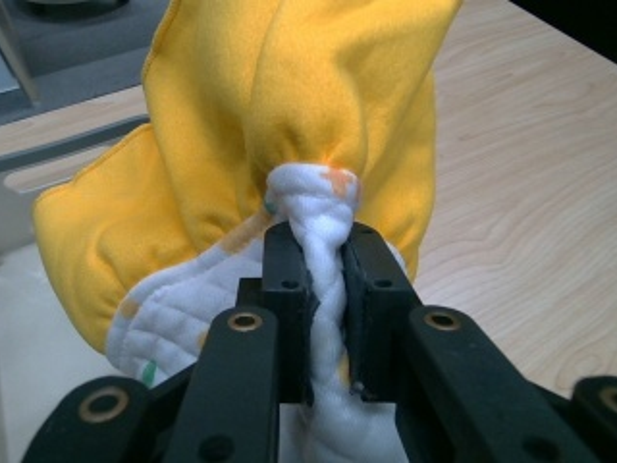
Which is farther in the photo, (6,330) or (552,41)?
(552,41)

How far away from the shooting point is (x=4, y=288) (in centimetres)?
30.9

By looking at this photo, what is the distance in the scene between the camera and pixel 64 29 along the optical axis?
153.9cm

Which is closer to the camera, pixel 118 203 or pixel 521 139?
pixel 118 203

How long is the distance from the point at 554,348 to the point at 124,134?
0.36m

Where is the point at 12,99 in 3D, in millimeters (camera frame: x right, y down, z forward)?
(-954, -427, 1266)

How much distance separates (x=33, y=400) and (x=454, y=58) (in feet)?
1.85

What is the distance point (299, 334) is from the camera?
0.08 metres

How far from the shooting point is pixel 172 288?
118mm

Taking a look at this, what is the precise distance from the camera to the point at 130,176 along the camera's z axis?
0.16 meters

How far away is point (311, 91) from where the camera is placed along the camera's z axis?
0.09 meters

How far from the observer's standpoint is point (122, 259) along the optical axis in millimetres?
134

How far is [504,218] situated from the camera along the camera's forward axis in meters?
0.39

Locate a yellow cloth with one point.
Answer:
(290, 124)

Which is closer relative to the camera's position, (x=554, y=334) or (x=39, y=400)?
(x=39, y=400)

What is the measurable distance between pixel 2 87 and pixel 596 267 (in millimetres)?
1557

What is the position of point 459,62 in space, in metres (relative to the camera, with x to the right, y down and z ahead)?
(0.187, -0.210, 0.535)

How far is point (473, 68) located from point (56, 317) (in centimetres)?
52.6
